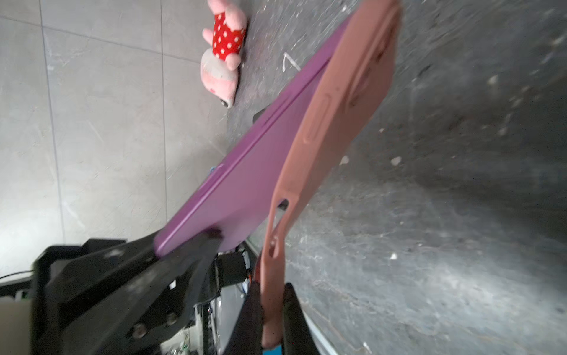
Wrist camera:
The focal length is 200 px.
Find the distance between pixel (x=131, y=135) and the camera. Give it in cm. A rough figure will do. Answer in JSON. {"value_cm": 58}
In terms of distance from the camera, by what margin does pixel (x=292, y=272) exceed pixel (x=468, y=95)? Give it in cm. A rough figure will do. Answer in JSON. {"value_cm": 18}
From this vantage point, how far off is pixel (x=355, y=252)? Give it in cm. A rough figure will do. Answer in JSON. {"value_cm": 19}
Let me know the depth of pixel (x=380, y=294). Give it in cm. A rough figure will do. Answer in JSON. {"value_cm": 17}
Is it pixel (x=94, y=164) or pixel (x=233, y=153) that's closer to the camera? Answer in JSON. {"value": "pixel (x=233, y=153)"}
